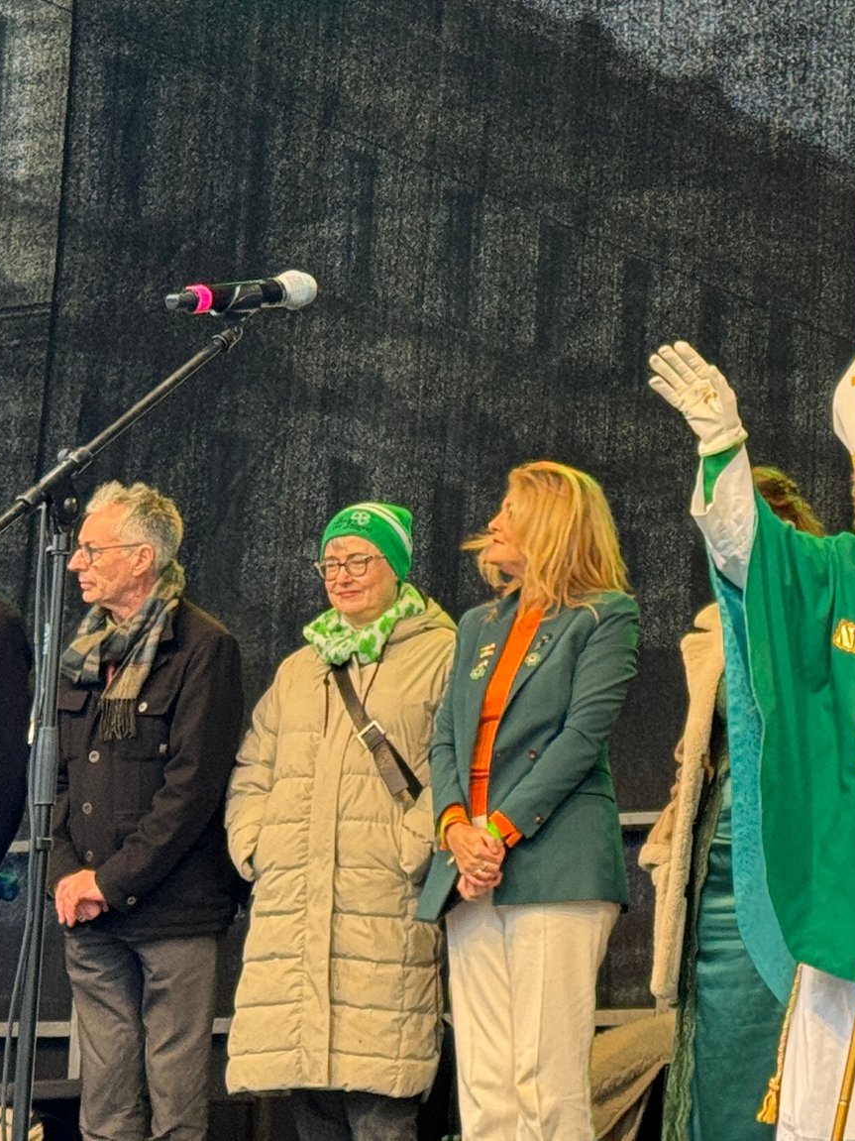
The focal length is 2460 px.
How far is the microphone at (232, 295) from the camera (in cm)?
511.7
